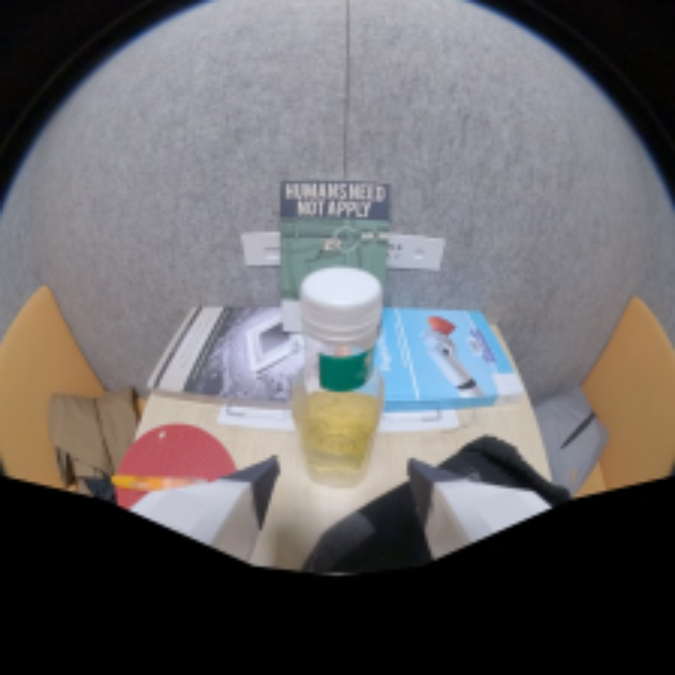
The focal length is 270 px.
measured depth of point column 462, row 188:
29cm.
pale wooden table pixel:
column 498, row 423
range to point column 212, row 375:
31cm.
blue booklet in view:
1.
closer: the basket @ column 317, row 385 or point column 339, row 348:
No basket in view.
